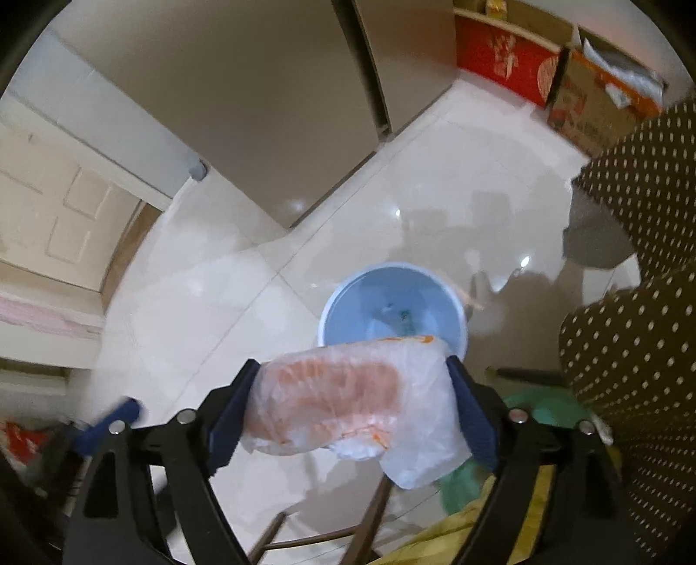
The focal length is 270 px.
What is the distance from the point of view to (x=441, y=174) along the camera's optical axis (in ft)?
2.380

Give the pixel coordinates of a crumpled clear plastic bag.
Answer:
[348, 400]

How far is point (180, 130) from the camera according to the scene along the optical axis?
338 millimetres

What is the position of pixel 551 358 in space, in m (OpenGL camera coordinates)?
(0.530, -0.178, -0.538)

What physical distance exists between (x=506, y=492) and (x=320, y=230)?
0.790 meters

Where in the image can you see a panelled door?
(52, 209)

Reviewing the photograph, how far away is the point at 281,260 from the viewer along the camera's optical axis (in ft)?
2.634

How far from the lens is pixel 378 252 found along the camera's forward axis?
0.727m

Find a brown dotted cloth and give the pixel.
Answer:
(644,348)

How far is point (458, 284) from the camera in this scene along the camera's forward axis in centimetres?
65.4

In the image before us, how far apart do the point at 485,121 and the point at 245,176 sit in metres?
0.821

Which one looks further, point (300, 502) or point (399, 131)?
point (399, 131)

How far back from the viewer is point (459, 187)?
703mm

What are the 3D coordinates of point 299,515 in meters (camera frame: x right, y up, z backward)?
(-0.161, -0.719, -0.617)

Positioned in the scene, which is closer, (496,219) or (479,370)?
(479,370)

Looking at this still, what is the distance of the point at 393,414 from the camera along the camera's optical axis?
0.309 feet

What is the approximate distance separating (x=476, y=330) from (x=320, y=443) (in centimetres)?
62.1

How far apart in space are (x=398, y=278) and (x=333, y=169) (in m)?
0.426

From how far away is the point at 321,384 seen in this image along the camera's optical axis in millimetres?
97

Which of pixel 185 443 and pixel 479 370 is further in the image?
pixel 479 370
